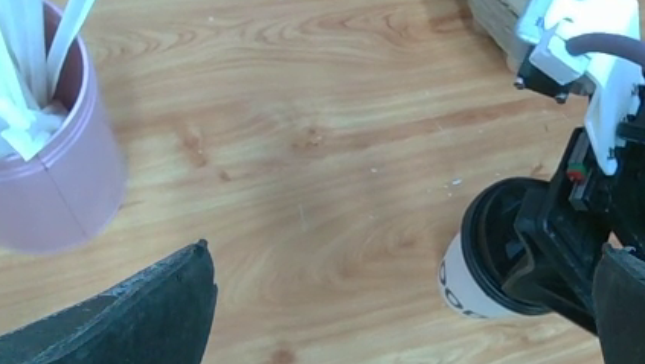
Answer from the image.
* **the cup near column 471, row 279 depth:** 40.7 cm.
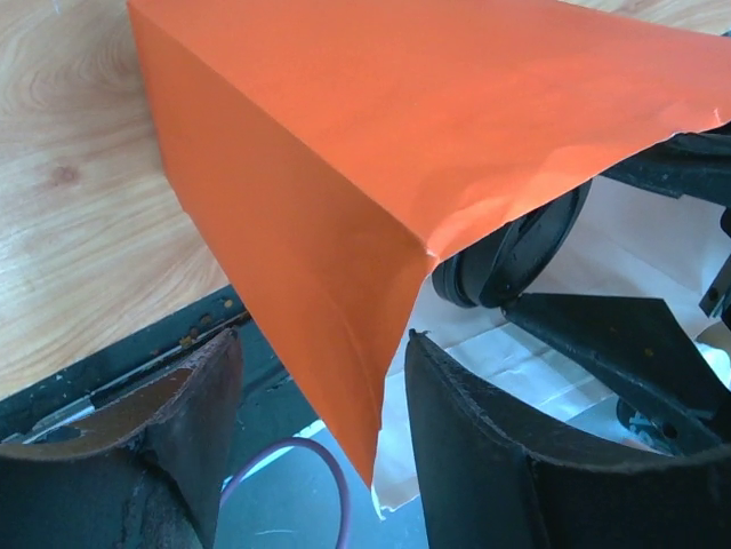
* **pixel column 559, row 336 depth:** 22.0 cm.
